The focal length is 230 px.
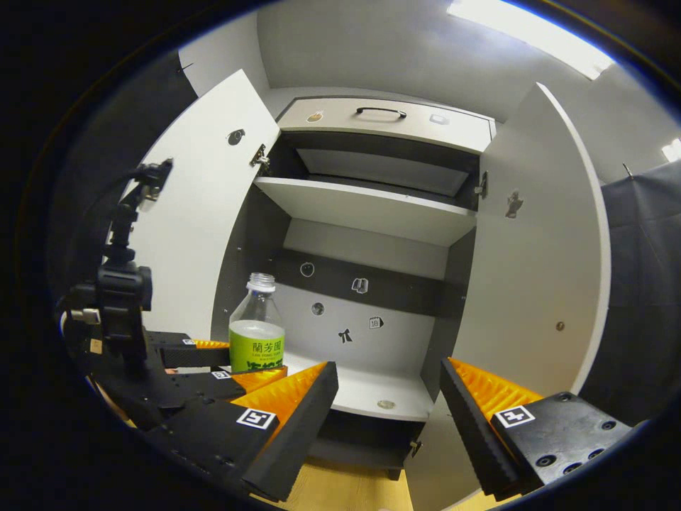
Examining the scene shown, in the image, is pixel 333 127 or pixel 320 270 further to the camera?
pixel 320 270

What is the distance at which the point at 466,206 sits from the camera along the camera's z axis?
0.45 metres

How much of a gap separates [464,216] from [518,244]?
18.2 centimetres

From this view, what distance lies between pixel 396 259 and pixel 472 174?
1.037 feet

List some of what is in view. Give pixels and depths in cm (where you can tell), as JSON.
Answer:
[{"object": "white shelf", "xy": [369, 205], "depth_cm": 45.2}, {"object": "bottle", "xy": [257, 327]}, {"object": "dark handle", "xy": [379, 109], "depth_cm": 40.9}]

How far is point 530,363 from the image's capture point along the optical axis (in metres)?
0.12

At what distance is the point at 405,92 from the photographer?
1338mm

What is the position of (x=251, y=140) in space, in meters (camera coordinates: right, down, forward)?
(-0.194, -0.261, 0.382)

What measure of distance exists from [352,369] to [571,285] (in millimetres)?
537

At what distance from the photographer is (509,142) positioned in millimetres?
236

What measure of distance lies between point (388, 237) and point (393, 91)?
5.479ft

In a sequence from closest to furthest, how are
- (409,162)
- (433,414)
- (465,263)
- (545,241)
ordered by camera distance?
(545,241)
(433,414)
(465,263)
(409,162)

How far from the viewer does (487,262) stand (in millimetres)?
276

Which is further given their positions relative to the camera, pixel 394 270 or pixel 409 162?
pixel 394 270

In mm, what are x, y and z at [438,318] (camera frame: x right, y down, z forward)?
(237, 179, 504)

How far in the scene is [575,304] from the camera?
3.71 inches

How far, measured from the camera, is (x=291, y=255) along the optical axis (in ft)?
2.13

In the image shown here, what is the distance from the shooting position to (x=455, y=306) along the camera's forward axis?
39.8 cm
